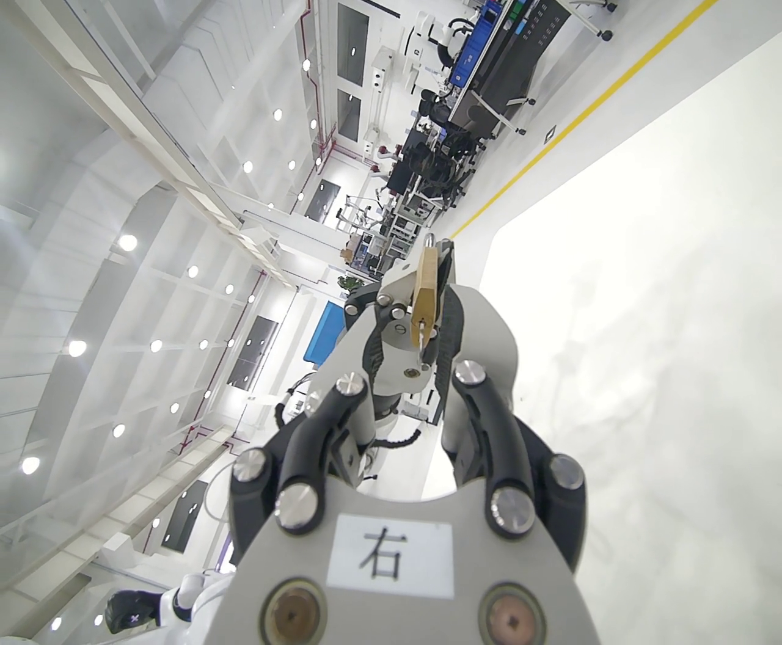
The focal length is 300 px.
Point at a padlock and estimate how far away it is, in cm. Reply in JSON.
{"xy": [426, 292], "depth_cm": 13.6}
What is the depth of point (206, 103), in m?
3.07
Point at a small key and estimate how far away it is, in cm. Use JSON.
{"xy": [421, 344], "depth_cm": 15.6}
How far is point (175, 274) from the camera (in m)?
3.74
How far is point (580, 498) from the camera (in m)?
0.06
